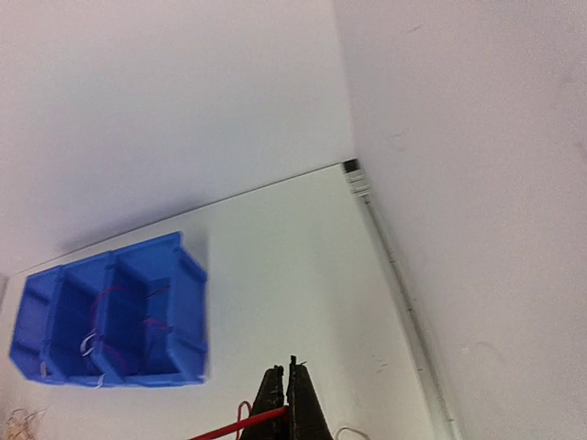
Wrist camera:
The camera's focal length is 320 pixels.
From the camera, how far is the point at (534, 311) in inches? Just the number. 6.7
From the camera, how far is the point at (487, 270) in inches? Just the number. 9.3
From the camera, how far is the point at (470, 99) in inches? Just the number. 7.4
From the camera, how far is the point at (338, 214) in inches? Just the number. 22.9
